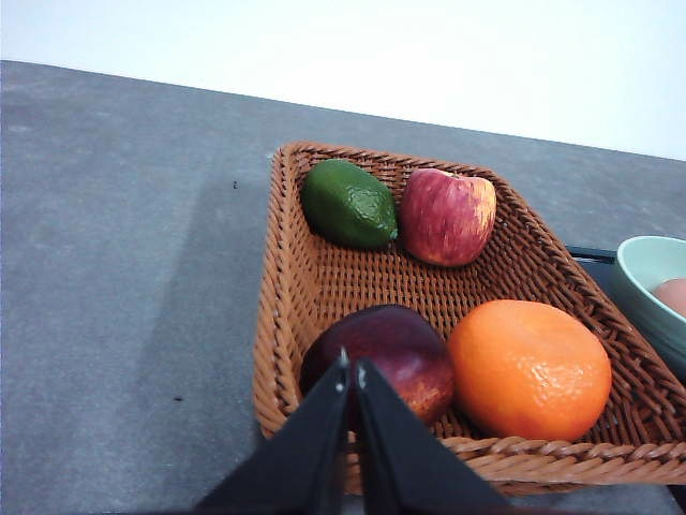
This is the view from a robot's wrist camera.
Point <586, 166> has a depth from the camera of 0.71 meters.
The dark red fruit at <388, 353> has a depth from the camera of 0.20 meters.
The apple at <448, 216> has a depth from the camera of 0.34 meters.
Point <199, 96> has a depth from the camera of 0.65 meters.
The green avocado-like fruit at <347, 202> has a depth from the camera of 0.35 meters.
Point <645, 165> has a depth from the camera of 0.77 meters.
